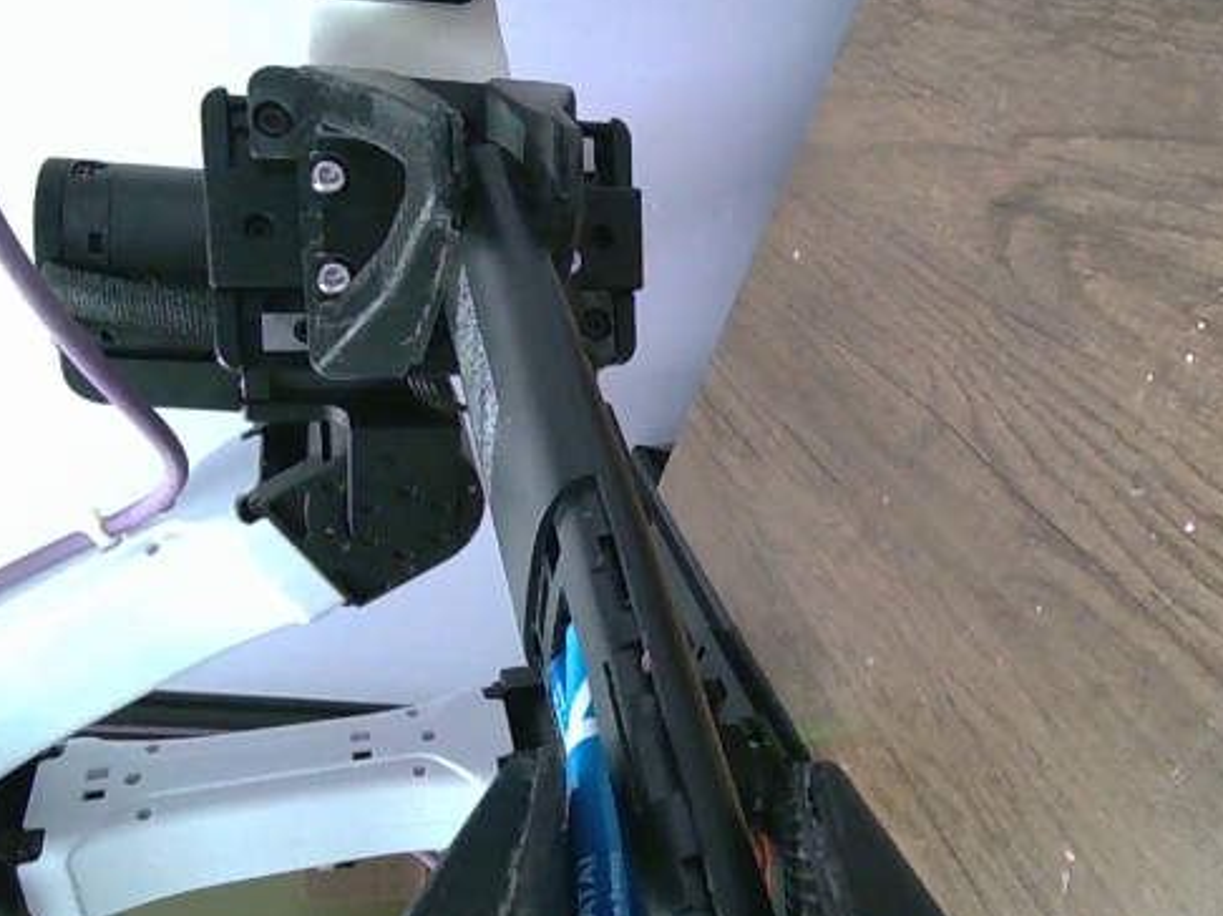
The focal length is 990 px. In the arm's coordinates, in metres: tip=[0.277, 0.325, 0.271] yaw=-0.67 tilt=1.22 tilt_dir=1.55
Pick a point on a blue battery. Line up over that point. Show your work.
Blue battery: at (592, 899)
Spot straight below the gripper: (723, 819)
Gap right in the image ≈ 0.004 m
Gap up in the image ≈ -0.007 m
Image right, in the arm's axes = (cos(yaw), sin(yaw)) = (cos(-0.67), sin(-0.67)) = (0.784, -0.621)
Image up, in the arm's axes = (-sin(yaw), cos(yaw)) = (0.621, 0.784)
Move = gap right × image right + gap up × image up = 0.004 × (0.784, -0.621) + (-0.007) × (0.621, 0.784) = (-0.001, -0.008) m
Goal = tip + move = (0.277, 0.325) + (-0.001, -0.008) = (0.276, 0.317) m
Distance to move = √((-0.001)² + (-0.008)²) = 0.008 m
Lined up to begin with (within 0.02 m)? 0.008 < 0.02, so yes
